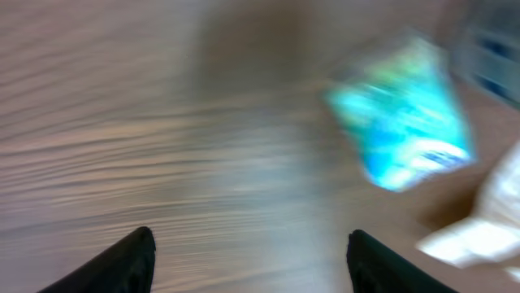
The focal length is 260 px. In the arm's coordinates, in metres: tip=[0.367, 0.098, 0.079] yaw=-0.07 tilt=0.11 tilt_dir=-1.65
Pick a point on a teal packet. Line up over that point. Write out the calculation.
Teal packet: pixel (396, 109)
Spot straight below the gripper: (258, 132)
Gap right in the picture ≈ 0.071 m
Gap up in the picture ≈ 0.024 m
Picture right, in the arm's axes = (cos(yaw), sin(yaw)) = (cos(-0.07), sin(-0.07)) = (0.998, -0.070)
Picture up, in the arm's axes = (-sin(yaw), cos(yaw)) = (0.070, 0.998)
Move = gap right × picture right + gap up × picture up = 0.071 × (0.998, -0.070) + 0.024 × (0.070, 0.998) = (0.073, 0.019) m
Goal = tip + move = (0.367, 0.098) + (0.073, 0.019) = (0.440, 0.117) m
Length of the move = √(0.073² + 0.019²) = 0.075 m
Lined up already (within 0.02 m)? 0.075 ≥ 0.02, so no
